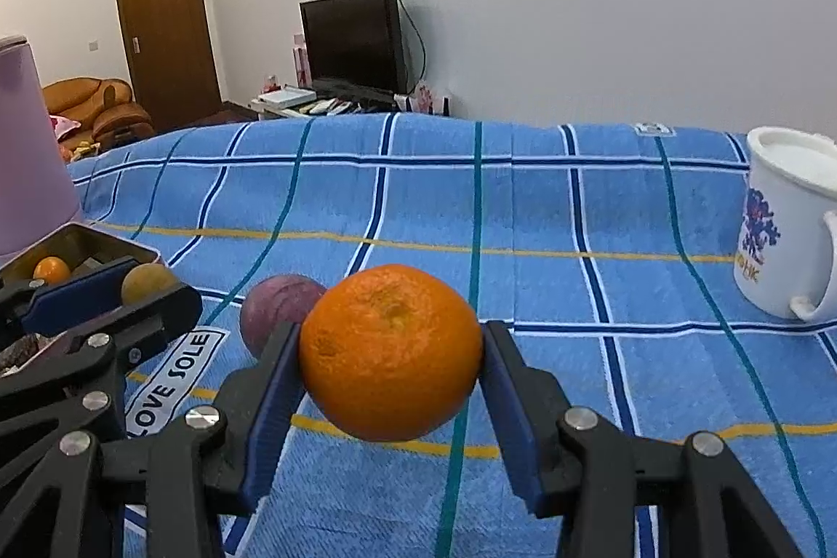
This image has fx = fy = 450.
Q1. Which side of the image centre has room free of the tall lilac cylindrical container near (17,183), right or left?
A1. right

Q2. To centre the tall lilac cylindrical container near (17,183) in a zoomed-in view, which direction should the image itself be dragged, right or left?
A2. right

